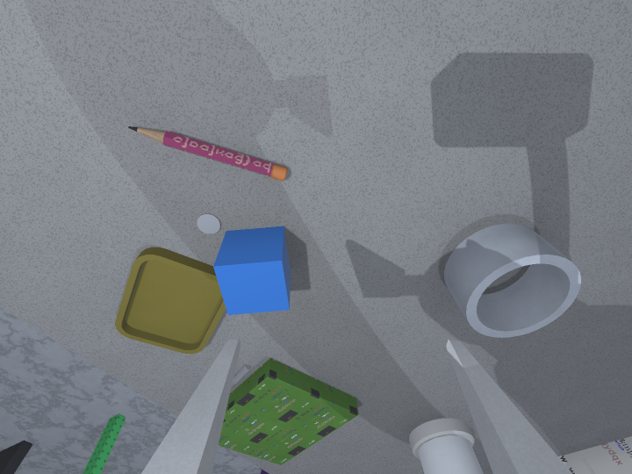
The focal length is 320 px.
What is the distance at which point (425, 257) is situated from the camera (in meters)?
0.298

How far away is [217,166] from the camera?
0.241 metres

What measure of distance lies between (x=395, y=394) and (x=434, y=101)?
1.173 feet

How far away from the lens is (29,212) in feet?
0.833

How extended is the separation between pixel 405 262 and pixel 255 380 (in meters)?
0.215

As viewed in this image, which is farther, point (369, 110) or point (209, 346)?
point (209, 346)

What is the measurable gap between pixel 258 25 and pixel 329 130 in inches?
3.08

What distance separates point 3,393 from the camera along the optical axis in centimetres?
173.5

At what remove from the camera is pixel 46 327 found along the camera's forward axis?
32.1 centimetres

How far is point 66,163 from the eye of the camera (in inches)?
9.23

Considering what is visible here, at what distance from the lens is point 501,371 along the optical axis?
40.1cm

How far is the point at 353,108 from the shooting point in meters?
0.224

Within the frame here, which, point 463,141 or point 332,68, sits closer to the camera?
point 332,68

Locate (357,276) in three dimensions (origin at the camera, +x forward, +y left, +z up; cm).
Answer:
(30.6, -4.0, -3.8)

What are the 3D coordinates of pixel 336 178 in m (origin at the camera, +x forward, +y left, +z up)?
(0.252, -0.016, 0.046)

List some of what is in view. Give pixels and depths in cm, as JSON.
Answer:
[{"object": "coin", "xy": [208, 223], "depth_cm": 26.5}, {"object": "box", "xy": [283, 412], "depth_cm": 38.3}, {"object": "pencil", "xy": [214, 153], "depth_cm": 22.6}, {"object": "tray", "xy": [170, 301], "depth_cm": 30.7}, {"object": "cube", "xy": [254, 270], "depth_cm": 23.4}]

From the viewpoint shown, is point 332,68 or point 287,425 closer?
point 332,68

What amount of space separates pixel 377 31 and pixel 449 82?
6.1cm
